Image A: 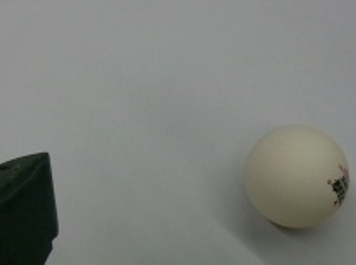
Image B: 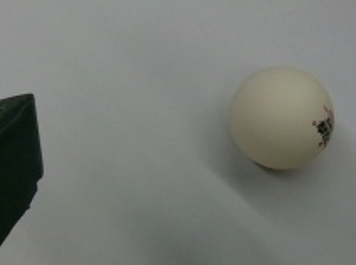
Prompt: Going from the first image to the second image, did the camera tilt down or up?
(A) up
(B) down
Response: B

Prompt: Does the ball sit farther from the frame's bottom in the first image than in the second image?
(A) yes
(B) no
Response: B

